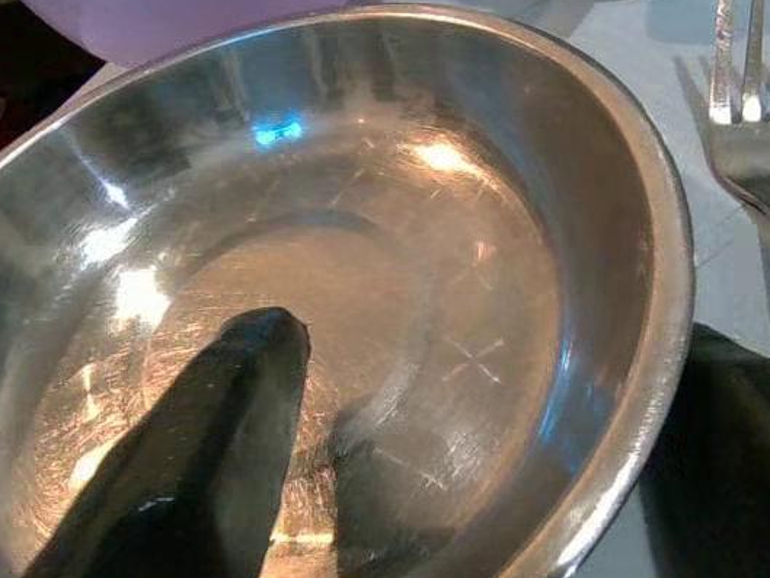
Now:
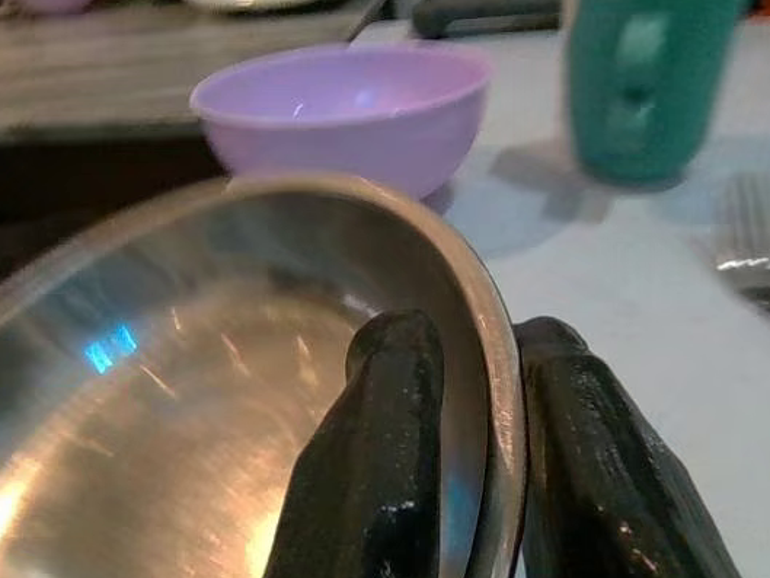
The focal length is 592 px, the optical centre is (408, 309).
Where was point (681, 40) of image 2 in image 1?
out of view
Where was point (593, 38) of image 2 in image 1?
out of view
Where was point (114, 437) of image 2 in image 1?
out of view
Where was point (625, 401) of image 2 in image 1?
on the gripper
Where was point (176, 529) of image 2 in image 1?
out of view
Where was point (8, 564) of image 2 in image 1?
out of view
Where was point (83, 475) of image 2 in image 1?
out of view
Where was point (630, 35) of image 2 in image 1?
out of view
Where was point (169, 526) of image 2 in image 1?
out of view
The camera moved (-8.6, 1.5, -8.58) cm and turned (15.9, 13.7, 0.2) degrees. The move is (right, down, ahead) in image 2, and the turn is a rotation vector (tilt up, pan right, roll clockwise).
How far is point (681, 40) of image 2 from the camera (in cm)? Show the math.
Match in image 1: out of view, so can't triangulate
Depth: about 24.3 cm
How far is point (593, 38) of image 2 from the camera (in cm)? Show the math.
Match in image 1: out of view, so can't triangulate
Depth: about 26.1 cm
